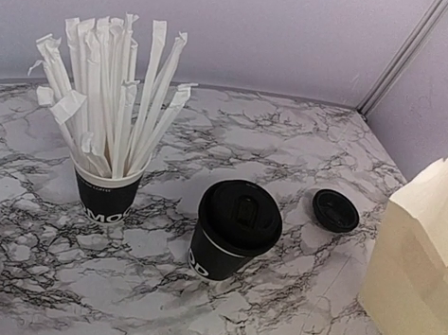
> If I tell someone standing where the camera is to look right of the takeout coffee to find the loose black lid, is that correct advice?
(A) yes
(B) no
A
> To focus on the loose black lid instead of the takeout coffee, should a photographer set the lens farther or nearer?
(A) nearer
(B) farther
B
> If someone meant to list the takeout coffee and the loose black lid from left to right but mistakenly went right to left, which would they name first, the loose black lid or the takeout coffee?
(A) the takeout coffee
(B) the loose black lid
B
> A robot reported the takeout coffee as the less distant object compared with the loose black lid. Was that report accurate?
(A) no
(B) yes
B
